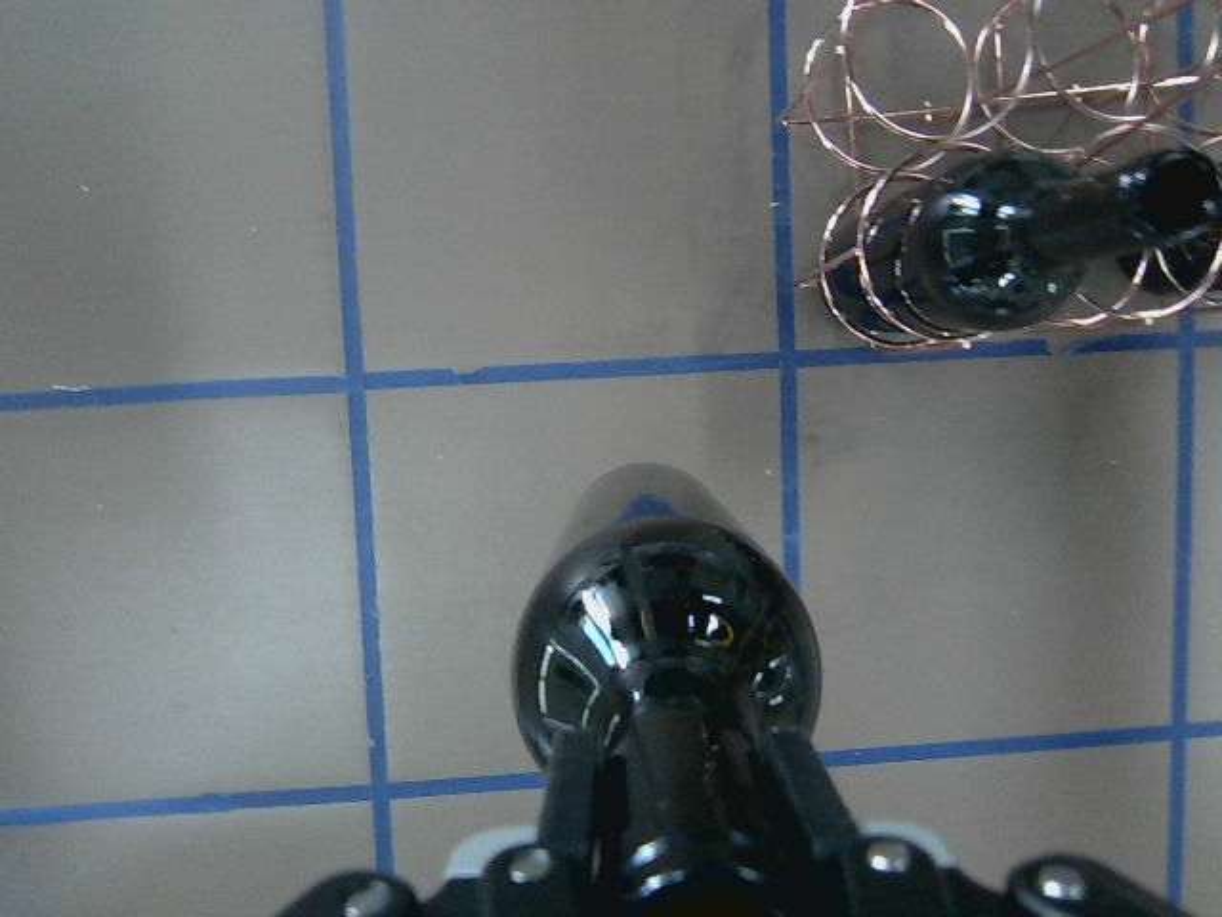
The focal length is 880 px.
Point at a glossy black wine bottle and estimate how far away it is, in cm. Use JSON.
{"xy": [995, 239], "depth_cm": 32.5}
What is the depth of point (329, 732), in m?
0.509
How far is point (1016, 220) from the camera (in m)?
0.315
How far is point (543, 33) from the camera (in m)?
0.483
